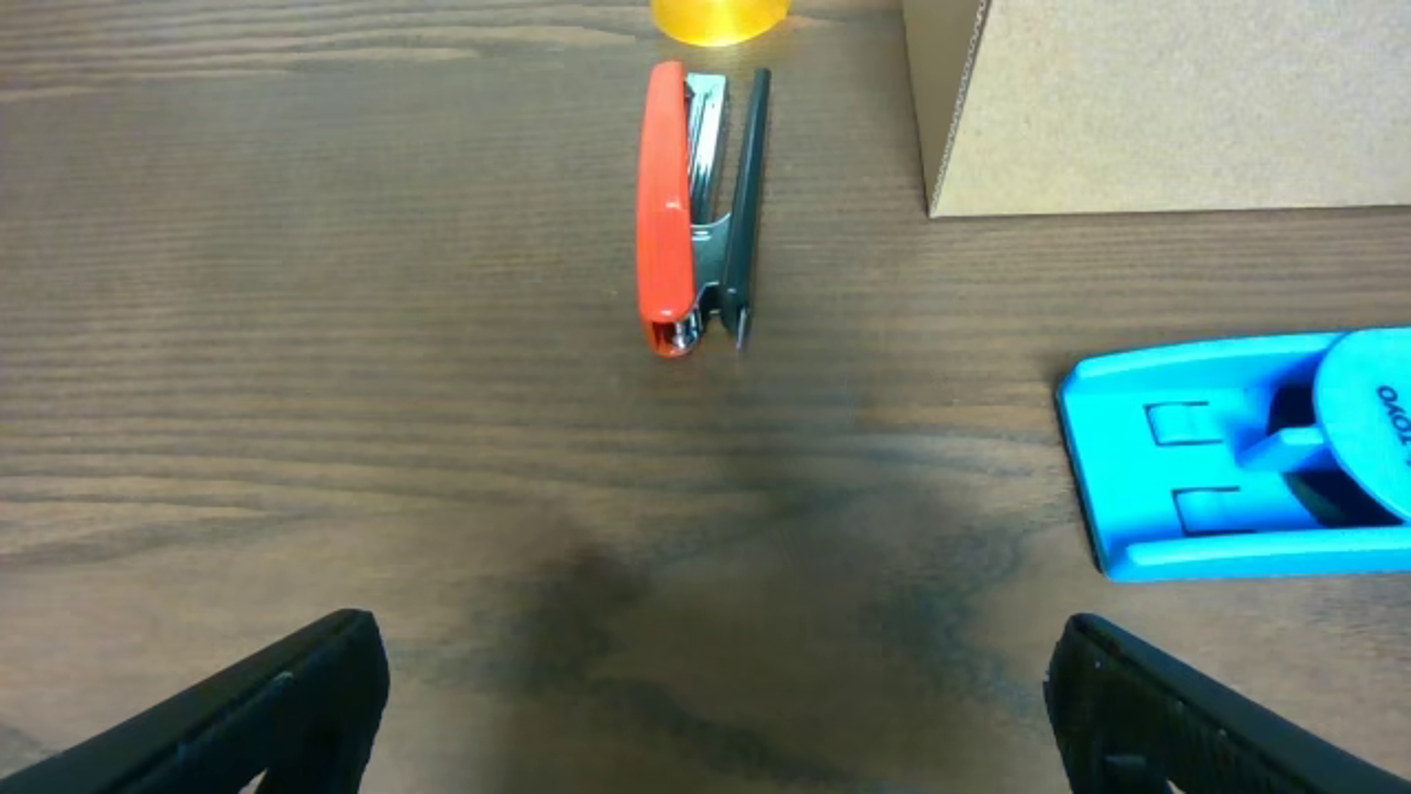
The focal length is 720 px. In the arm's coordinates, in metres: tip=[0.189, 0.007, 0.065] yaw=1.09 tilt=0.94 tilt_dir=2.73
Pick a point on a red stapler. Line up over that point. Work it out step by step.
Red stapler: at (693, 250)
Where the gripper would land: (732, 701)
Offset right in the picture ≈ -0.010 m
Offset up in the picture ≈ 0.114 m
Picture right, in the arm's axes = (cos(yaw), sin(yaw)) = (cos(1.09), sin(1.09)) = (0.462, 0.887)
Picture up, in the arm's axes = (-sin(yaw), cos(yaw)) = (-0.887, 0.462)
Move = offset right * picture right + offset up * picture up = -0.010 * (0.462, 0.887) + 0.114 * (-0.887, 0.462) = (-0.106, 0.044) m
Goal = tip + move = (0.189, 0.007) + (-0.106, 0.044) = (0.083, 0.051) m
Length of the move = sqrt((-0.106)^2 + 0.044^2) = 0.115 m
Lined up already (within 0.02 m)? 0.115 >= 0.02, so no
